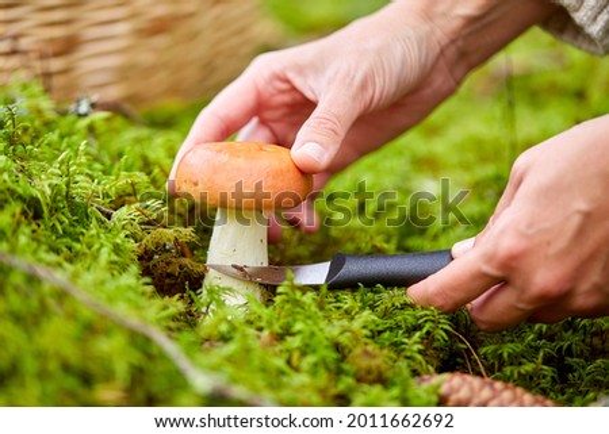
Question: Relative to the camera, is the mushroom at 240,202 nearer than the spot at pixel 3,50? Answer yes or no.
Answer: yes

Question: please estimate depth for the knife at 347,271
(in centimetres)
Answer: 51.0cm

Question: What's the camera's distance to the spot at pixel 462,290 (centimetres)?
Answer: 49.2cm

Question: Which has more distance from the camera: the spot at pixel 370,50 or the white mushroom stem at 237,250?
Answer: the spot at pixel 370,50

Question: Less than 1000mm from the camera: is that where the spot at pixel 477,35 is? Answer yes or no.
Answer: yes

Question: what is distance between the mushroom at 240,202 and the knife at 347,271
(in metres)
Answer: 0.066m

